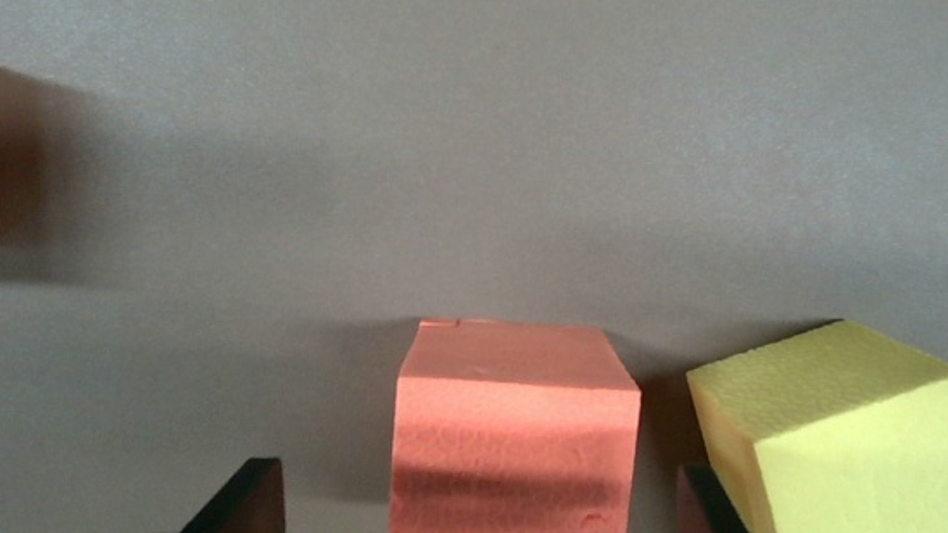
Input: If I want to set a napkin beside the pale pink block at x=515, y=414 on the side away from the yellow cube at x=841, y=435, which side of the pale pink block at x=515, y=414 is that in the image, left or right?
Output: left
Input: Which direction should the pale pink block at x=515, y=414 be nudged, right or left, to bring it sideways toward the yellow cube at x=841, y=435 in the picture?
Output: right
